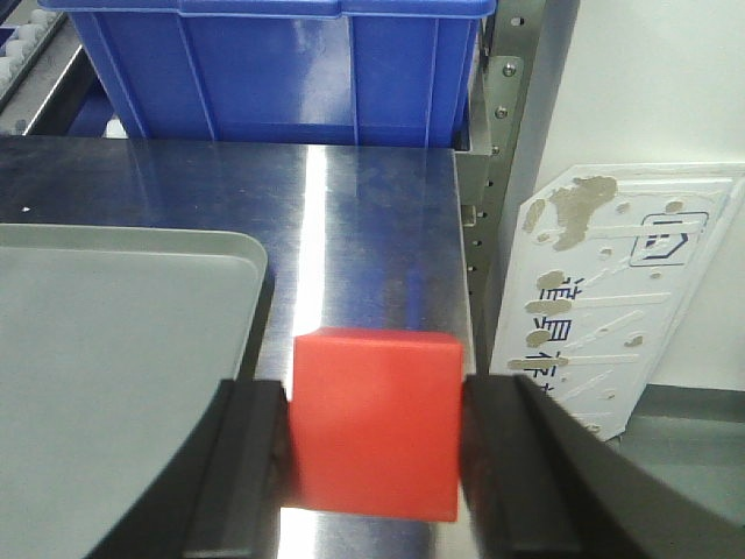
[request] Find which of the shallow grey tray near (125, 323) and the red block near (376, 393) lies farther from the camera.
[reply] shallow grey tray
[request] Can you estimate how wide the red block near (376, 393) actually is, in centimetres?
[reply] 3.2
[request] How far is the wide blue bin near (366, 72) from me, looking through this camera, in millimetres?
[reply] 502
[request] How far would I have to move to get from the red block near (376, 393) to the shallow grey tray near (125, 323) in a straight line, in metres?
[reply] 0.308
